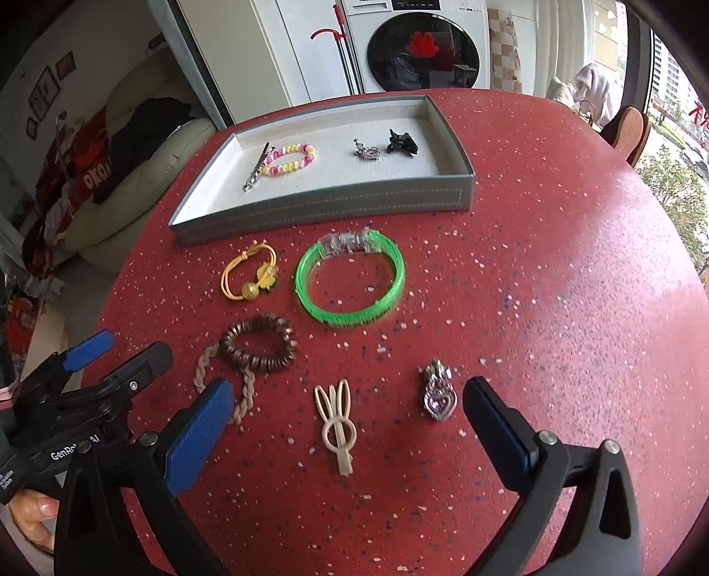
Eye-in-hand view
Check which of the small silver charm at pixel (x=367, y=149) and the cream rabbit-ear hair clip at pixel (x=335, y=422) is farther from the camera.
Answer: The small silver charm.
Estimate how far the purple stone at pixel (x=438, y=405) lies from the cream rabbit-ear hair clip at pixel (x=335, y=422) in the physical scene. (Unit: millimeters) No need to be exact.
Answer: 57 millimetres.
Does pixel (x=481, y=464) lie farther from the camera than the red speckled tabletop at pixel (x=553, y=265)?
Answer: No.
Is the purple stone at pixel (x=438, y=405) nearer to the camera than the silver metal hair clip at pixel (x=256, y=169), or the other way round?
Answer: The purple stone.
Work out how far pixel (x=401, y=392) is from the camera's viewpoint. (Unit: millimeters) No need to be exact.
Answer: 146 millimetres.
